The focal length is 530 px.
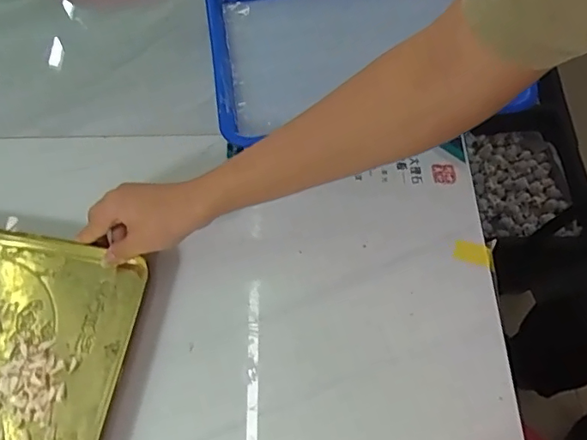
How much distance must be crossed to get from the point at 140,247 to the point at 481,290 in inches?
11.94

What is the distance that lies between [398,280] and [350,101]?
0.191 m

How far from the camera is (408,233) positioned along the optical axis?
0.520m

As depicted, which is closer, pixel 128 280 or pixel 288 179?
pixel 288 179

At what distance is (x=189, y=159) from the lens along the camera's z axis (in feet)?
1.804

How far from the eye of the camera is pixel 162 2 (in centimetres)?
65.5

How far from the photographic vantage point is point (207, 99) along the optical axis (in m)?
0.590

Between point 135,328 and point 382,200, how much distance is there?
10.44 inches

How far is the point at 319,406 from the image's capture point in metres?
0.455

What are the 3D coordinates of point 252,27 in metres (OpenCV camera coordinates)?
(-0.048, -0.226, 0.610)

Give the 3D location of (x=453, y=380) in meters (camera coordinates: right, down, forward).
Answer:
(0.134, 0.134, 0.468)

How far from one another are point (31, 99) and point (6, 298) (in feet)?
0.784

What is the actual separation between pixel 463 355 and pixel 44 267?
0.383 metres

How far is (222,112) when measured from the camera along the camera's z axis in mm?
543

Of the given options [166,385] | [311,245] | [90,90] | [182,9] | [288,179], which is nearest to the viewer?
[288,179]

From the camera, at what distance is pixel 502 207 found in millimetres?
1049

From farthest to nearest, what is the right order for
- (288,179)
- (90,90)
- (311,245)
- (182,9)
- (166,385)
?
(182,9) → (90,90) → (311,245) → (166,385) → (288,179)

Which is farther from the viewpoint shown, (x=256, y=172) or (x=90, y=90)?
(x=90, y=90)

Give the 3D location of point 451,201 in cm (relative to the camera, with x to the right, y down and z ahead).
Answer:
(15.3, -2.0, 53.1)

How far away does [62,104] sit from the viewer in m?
0.572

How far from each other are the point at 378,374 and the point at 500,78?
0.263 meters

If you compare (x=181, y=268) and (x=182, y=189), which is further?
(x=181, y=268)

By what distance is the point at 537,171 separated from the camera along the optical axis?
42.47 inches
